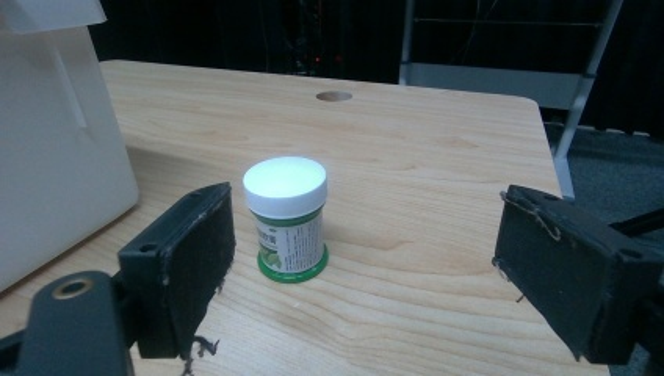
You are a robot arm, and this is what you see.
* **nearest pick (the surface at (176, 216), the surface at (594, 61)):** surface at (176, 216)
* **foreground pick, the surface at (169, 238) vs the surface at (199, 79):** surface at (169, 238)
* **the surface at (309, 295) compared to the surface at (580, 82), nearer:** surface at (309, 295)
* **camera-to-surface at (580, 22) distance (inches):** 59
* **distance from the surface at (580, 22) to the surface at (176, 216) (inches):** 78
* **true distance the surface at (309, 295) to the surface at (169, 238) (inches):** 5
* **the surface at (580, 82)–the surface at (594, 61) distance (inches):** 3
